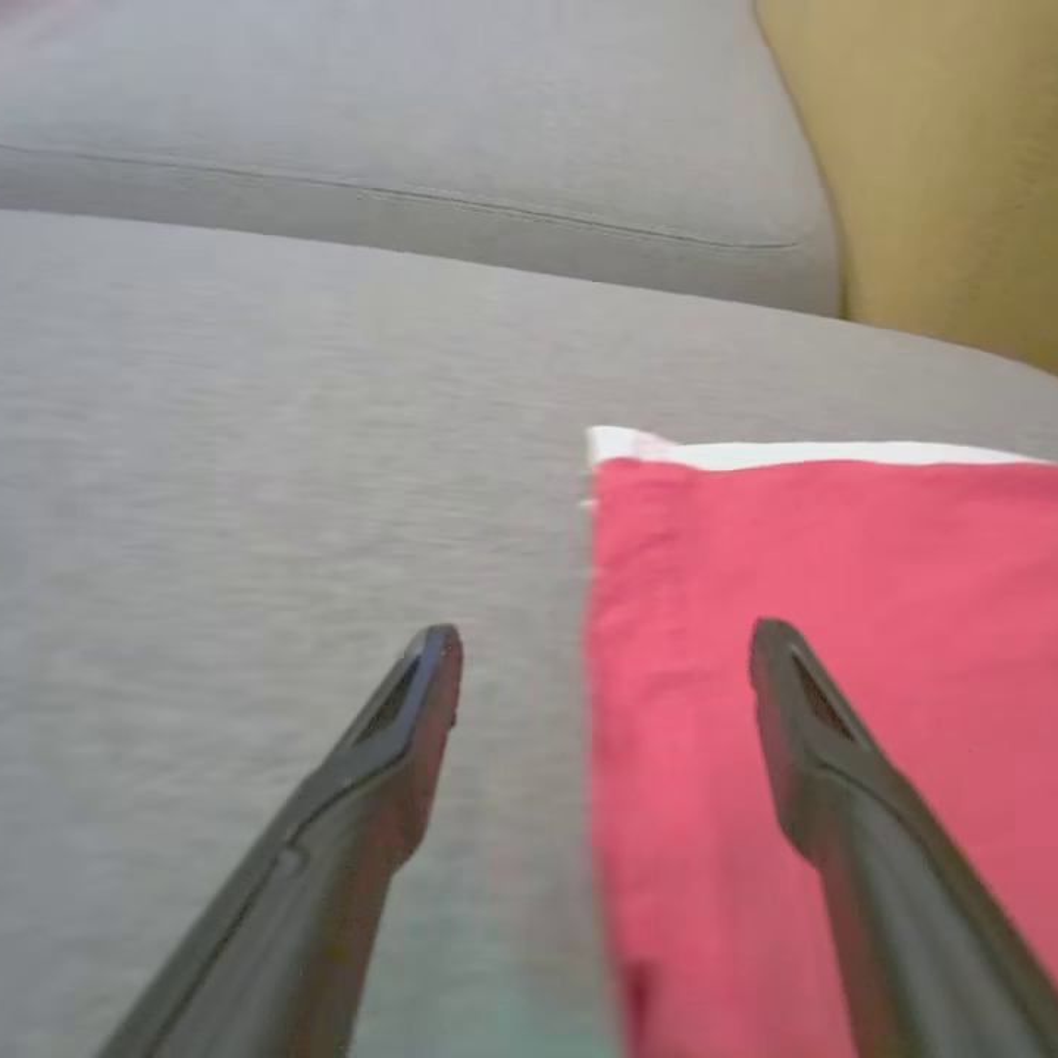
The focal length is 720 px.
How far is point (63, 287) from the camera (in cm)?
22.8
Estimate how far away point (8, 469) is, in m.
0.168
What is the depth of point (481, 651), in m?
0.155
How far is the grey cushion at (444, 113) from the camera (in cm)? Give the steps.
Real size ≈ 51.3 cm
Opposite edges: (33, 61), (812, 160)
Apparent size = √((812 − 33)² + (160 − 61)²) = 785 px
Distance from the camera = focal length × real size ÷ apparent size = 720 × 51.3 ÷ 785 = 47.1 cm
